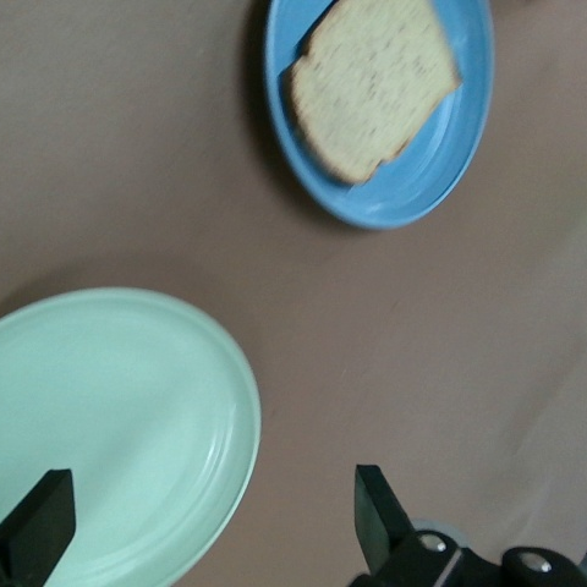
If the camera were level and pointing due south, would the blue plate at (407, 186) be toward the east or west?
West

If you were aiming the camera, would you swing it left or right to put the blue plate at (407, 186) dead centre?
Right

